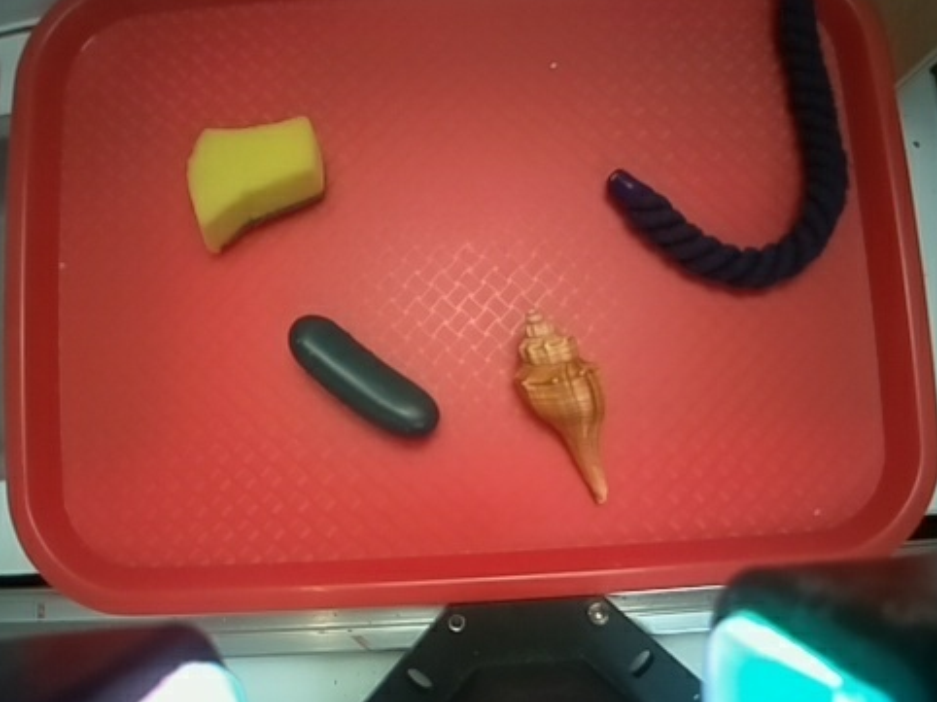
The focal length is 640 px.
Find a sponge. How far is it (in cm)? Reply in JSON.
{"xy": [251, 177], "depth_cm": 26.2}
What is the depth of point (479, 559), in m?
0.271
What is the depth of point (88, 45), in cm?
27.7
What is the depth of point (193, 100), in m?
0.279
